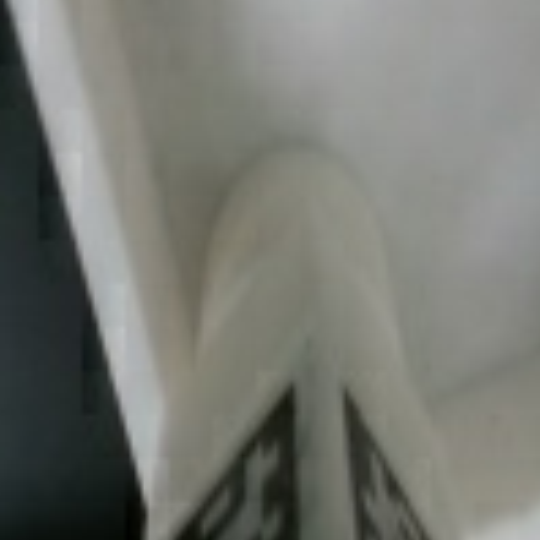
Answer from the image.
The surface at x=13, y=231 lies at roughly 16 cm from the camera.
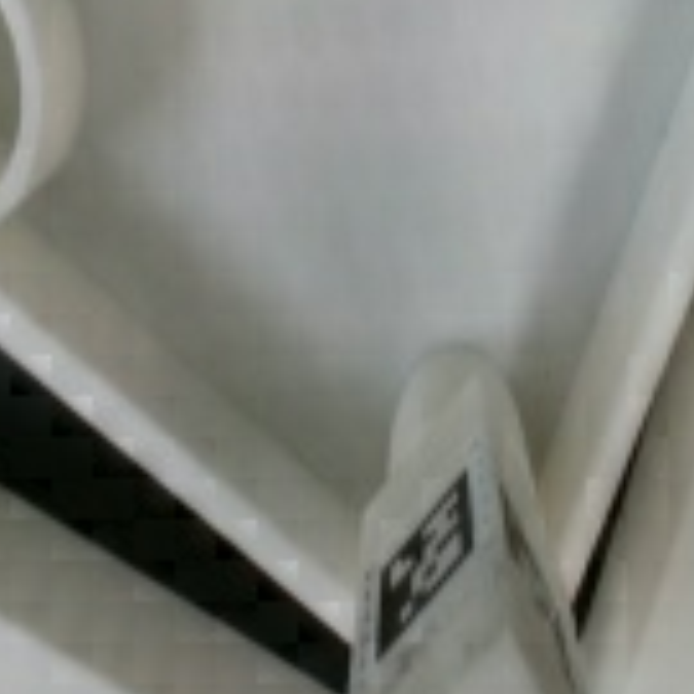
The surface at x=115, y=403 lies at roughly 18 cm from the camera.
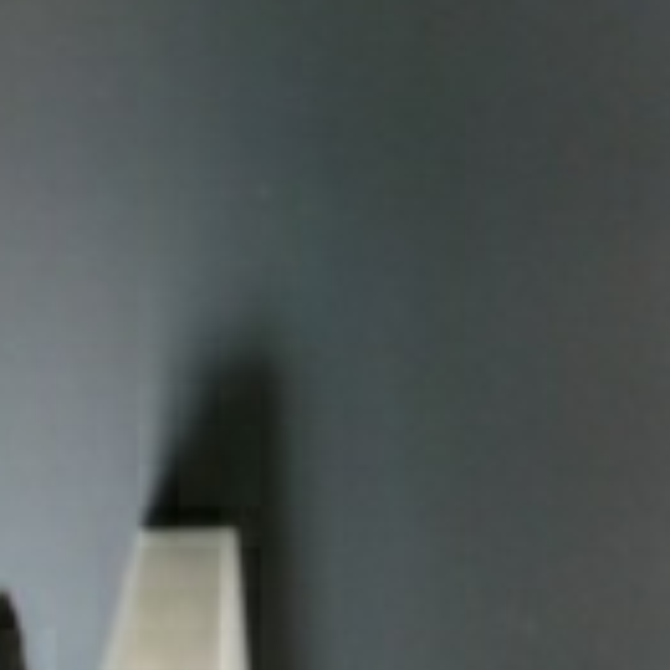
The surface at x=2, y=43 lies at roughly 15 cm from the camera.
